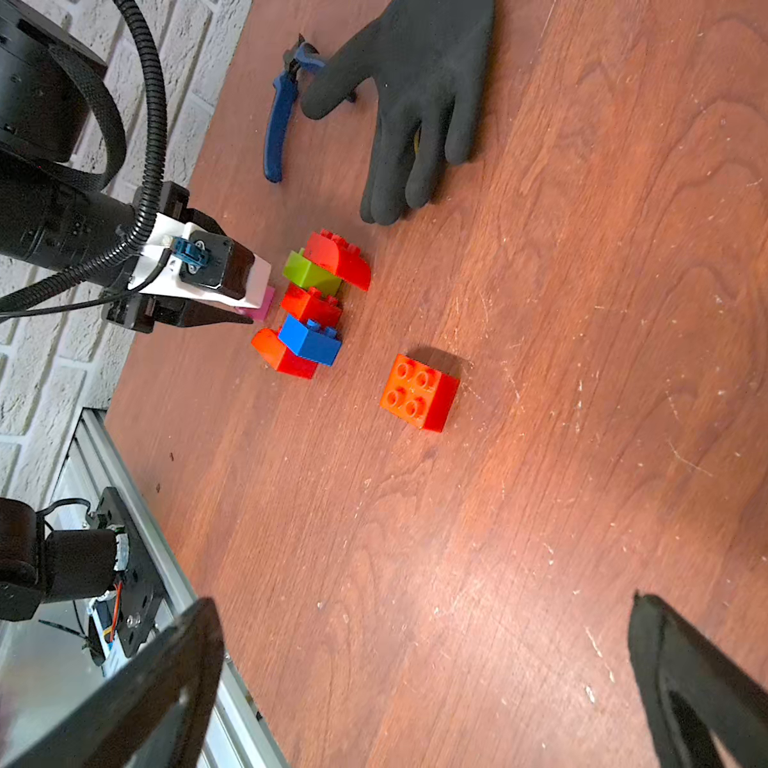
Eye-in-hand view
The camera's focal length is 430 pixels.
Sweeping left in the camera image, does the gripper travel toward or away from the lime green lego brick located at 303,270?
Toward
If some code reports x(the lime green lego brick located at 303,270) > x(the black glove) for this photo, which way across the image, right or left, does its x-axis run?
Left
